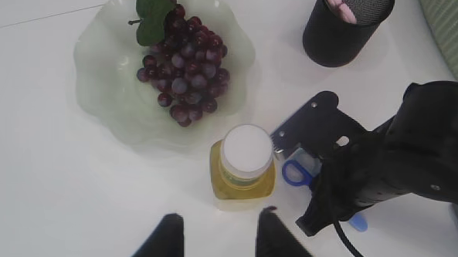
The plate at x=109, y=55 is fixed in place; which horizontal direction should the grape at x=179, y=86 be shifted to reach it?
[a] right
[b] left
b
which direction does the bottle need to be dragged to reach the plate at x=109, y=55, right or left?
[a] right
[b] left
b
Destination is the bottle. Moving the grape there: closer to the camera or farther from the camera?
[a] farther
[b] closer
b
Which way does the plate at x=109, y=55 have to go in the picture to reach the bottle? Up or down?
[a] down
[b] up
a
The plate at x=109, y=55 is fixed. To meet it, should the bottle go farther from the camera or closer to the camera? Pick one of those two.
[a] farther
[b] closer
a
